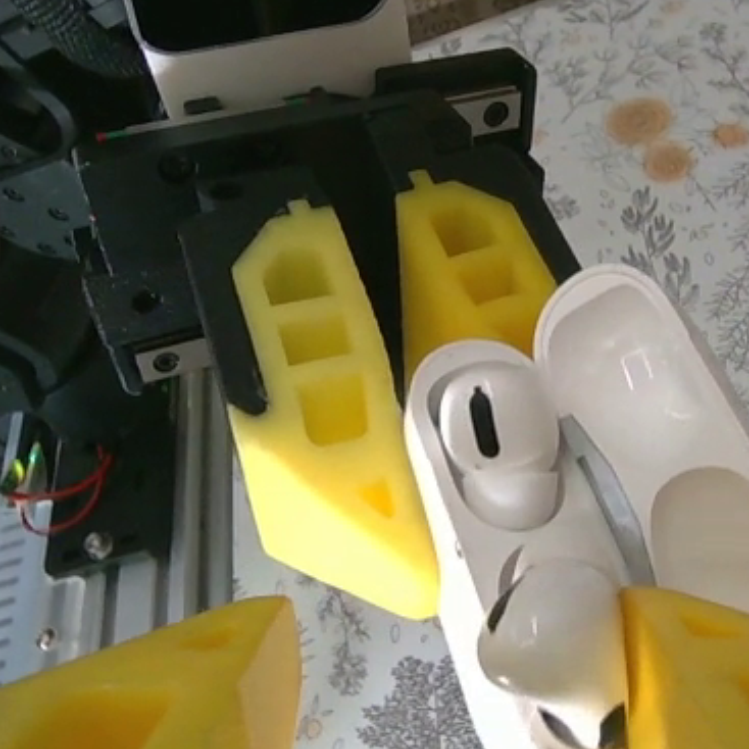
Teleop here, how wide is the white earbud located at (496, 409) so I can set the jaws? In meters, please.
It's about 0.014 meters across.

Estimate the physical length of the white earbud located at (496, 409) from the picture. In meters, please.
Best guess, 0.021 meters.

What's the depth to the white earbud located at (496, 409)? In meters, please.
Looks like 0.102 meters.

